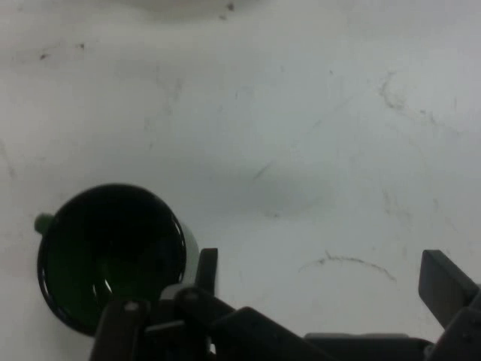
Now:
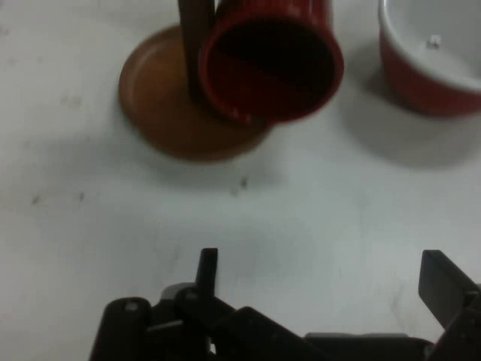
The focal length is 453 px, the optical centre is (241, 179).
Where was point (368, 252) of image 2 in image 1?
[352, 56]
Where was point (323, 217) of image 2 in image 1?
[307, 31]
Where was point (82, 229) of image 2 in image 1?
[86, 81]
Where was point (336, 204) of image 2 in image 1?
[318, 16]
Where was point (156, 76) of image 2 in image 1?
out of view
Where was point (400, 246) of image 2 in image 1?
[382, 45]
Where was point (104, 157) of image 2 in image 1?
[90, 11]
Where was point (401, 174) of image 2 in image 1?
out of view
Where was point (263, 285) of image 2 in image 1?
[257, 103]
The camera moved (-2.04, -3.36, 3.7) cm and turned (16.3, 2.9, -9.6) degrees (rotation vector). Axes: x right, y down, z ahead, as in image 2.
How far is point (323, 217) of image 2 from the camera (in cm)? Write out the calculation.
Match in image 1: (307, 31)
Lens distortion: small
Corrected for the turn = (307, 31) rotated by (-16.3, -2.9, 9.6) degrees = (293, 175)
Parallax in y = 175 - 217 = -42 px
Pixels from centre = 175 - 179 = -4 px
Depth = (focal length * move down - pixels from centre * move ahead) / parallax = (453 * (-3.36) - (-4) * 3.7) / (-42) = (-1522.08 - (-14.8)) / (-42) = -1507.28 / (-42) = 35.9 cm
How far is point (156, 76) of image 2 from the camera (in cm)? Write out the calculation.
Match in image 1: out of view, so can't triangulate
Depth ≈ 43.2 cm
